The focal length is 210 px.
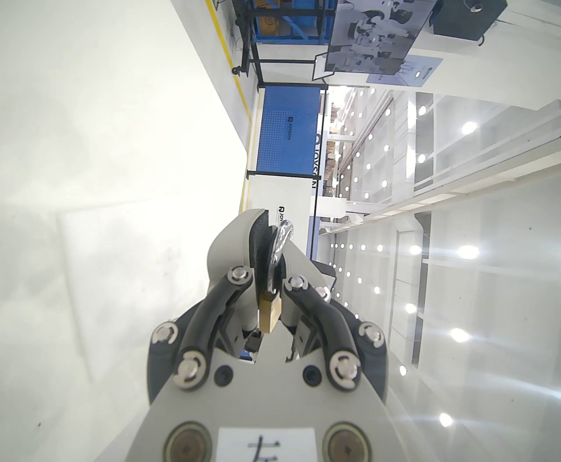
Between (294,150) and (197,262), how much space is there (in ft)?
10.209

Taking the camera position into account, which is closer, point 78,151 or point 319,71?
point 78,151

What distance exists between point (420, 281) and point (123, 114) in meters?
6.651

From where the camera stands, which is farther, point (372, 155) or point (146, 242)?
point (372, 155)

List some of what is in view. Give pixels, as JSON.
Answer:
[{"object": "lock", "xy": [269, 313]}]

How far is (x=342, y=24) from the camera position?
174.9 cm

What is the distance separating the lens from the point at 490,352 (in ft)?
11.901

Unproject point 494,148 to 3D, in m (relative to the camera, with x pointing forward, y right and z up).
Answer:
(3.722, 4.323, 1.617)

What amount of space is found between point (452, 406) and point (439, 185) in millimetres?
4865

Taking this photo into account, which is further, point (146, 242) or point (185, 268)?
point (185, 268)

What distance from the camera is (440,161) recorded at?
15.556ft

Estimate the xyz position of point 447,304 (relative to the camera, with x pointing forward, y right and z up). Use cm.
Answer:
(462.3, 405.2, -168.8)

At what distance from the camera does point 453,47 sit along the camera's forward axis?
217.9 cm

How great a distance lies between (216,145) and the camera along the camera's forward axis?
0.457m

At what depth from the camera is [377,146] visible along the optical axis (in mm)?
6239

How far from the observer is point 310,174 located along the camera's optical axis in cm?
322.4

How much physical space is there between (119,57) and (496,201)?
20.247 ft

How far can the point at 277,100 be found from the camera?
320.7 cm
